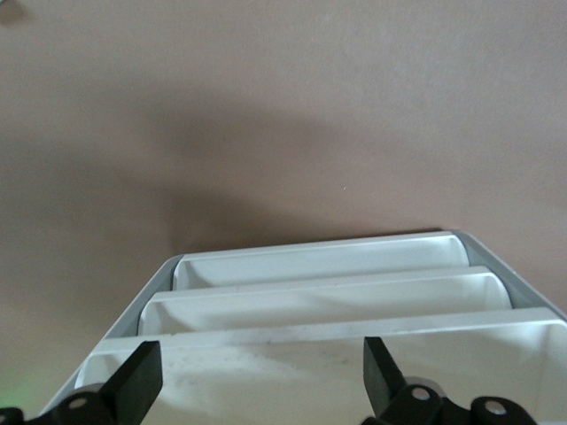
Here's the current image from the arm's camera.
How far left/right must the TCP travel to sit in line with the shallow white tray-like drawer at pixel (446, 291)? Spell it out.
right: twelve centimetres
